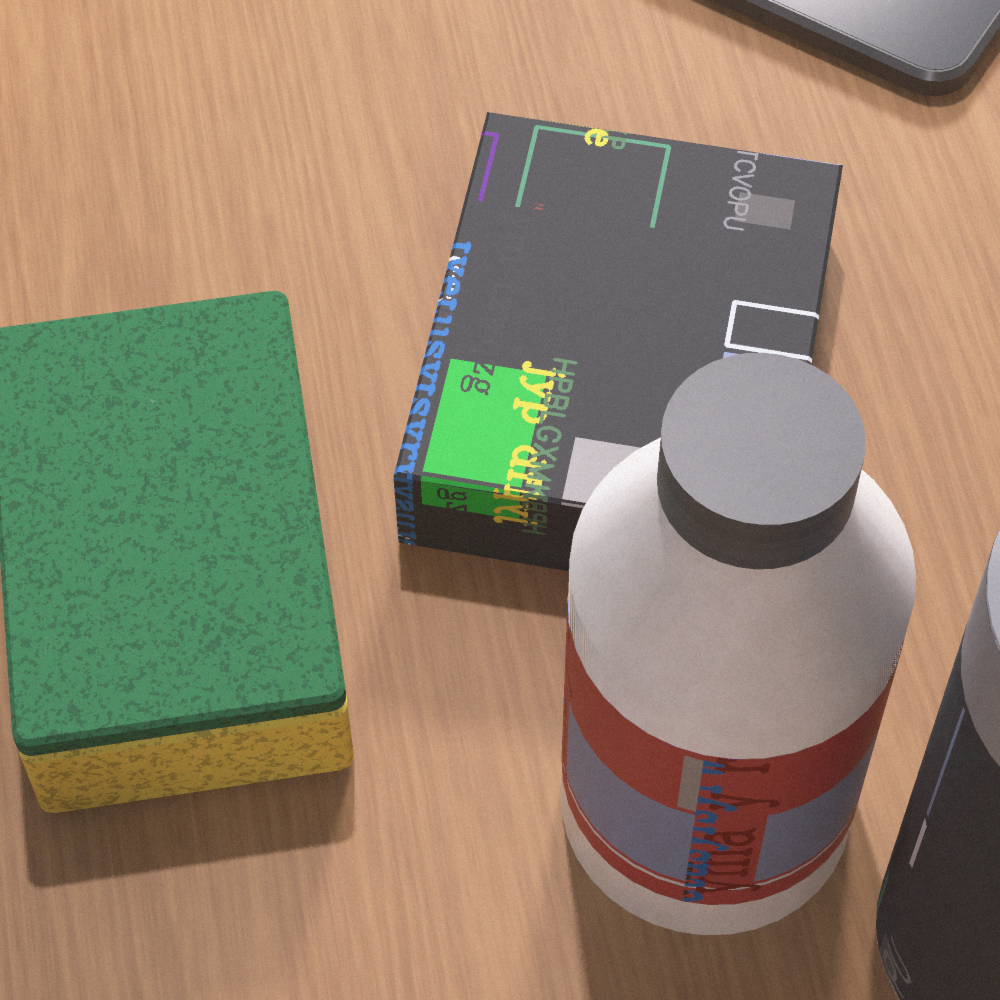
**What's the difference between how far the spot at (431, 498) is and how far the bottle at pixel (730, 649) is from the camera, in centimetres? Round it.**
11

**Which is the more faraway one, the spot at (822, 118) or the spot at (466, 950)?**
spot at (822, 118)

**Work out how far the box at pixel (594, 318) is from the camera's viewpoint. [centimetres] Round it.**
50

**How far is the sponge at pixel (164, 555) from where the picture was taken, in centimetres? Round it.**
47

**The box at pixel (594, 318) from the spot at (466, 950), distance, in centimetres? Round it.**
13

**Camera distance of the spot at (710, 181), in centimetres? Round it.**
52

